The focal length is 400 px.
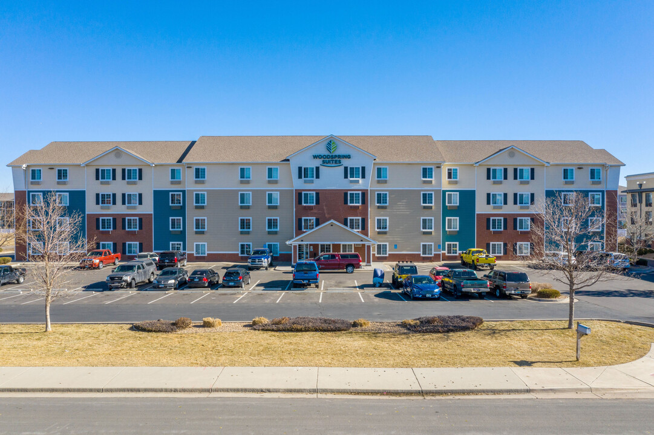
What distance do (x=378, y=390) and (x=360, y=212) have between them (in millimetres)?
35111

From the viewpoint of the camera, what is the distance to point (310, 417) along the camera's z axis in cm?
963

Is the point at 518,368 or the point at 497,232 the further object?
the point at 497,232

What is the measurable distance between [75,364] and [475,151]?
46838mm

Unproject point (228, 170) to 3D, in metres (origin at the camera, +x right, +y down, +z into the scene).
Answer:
(-11.59, -5.58, 46.72)

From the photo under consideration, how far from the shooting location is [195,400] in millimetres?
10727

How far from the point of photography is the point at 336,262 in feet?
127

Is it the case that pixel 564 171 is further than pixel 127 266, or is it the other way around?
pixel 564 171

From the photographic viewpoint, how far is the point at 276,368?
12.8 metres

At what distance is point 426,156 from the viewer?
46.3 meters

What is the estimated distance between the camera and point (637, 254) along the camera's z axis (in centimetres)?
5184

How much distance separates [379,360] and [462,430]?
473 centimetres

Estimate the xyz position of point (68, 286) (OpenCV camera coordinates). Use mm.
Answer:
(-19929, 5344, 30672)

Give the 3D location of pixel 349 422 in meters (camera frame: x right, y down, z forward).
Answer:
(0.54, 4.83, 9.36)

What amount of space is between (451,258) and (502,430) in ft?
129

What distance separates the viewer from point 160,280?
29.7m

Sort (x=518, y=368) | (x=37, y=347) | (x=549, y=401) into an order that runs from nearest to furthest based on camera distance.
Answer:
(x=549, y=401), (x=518, y=368), (x=37, y=347)

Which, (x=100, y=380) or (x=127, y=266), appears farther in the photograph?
(x=127, y=266)

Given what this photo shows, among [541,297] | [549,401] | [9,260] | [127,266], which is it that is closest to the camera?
[549,401]

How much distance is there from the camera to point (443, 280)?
28.5 m

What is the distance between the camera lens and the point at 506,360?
13.5 m

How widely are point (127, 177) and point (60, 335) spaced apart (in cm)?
3447

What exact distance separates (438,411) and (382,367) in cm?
309
